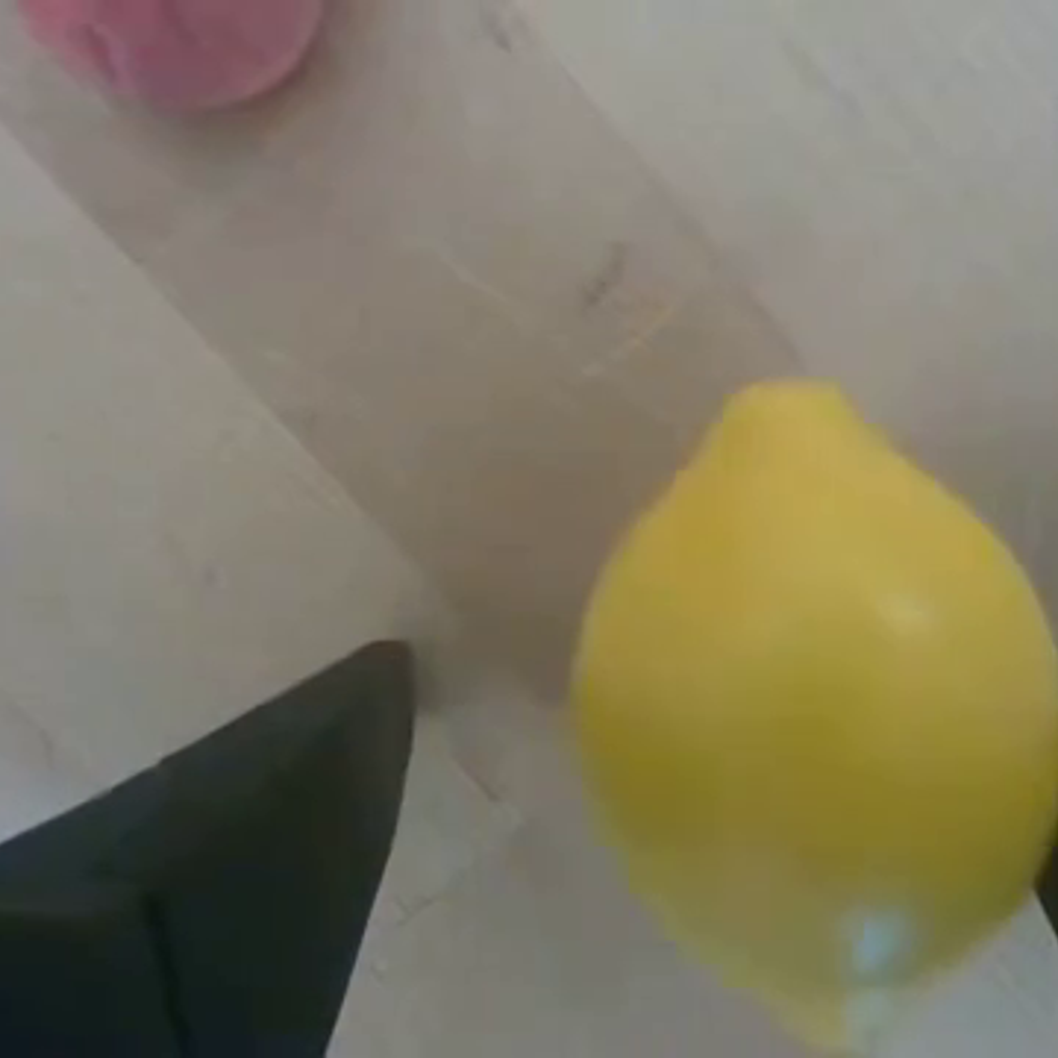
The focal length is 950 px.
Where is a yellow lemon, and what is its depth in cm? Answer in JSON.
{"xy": [818, 692], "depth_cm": 7.2}
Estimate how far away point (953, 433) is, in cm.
10.1
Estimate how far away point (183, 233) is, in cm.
9.6
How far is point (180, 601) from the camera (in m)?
0.104
